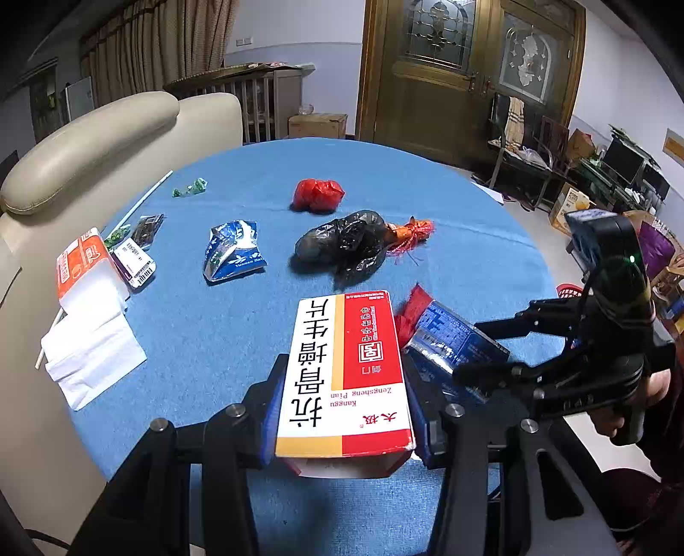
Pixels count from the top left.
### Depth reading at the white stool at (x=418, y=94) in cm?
White stool not found.

### How far off is the surface at (x=346, y=398) from whoever took this picture in cm?
9.0 cm.

### Is the surface at (x=375, y=122) at a shallower depth than the blue counter at (x=205, y=325)? Answer yes or no.
No.

### What distance is the blue-white crushed wrapper at (x=233, y=250) from the camera at in cm?
29.7 cm.

### How far away from the viewer does the blue foil pack at (x=449, y=338) sit in cm?
20.6 cm.

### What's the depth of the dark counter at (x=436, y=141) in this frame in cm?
Not in frame.

